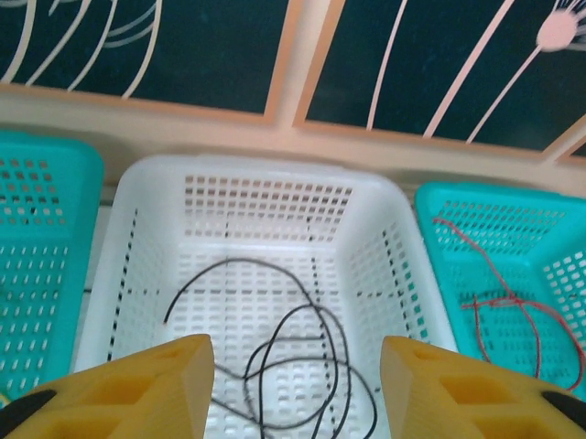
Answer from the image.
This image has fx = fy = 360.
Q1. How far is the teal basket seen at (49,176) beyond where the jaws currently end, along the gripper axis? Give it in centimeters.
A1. Approx. 22.8 cm.

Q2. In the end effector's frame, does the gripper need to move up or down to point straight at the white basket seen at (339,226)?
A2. The gripper should go down.

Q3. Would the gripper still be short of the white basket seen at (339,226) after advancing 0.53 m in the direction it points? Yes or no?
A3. no

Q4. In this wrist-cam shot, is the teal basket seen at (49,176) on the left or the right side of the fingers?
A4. Looks like left.

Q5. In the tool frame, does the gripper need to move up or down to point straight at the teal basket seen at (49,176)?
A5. You'd move down.

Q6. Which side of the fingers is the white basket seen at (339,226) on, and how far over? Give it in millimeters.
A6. Best guess: 50 mm to the right.

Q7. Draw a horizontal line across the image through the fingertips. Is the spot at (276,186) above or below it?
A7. In the image, the spot at (276,186) is above the fingertips.

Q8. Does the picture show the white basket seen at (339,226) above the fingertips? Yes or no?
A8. Yes.

